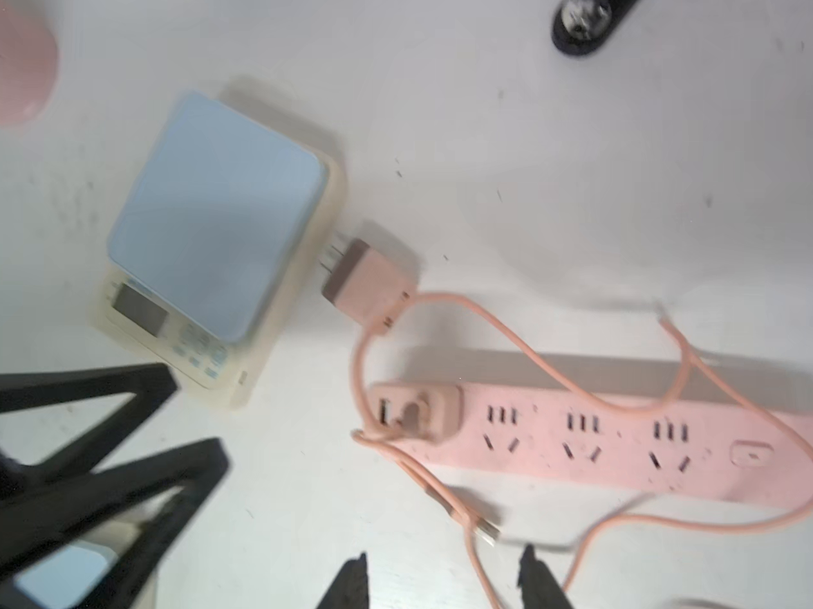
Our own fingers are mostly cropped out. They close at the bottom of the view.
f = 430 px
Tell me the sideways distance I'd have to cover to line up with the pink power strip. Use a full sentence. The lateral move that lines the hand up with the pink power strip is 12.9 cm to the right.
What's the remaining forward stroke to the pink power strip? Use a full sentence. Depth-wise, along the approach, the pink power strip lies in front of the fingers by 10.8 cm.
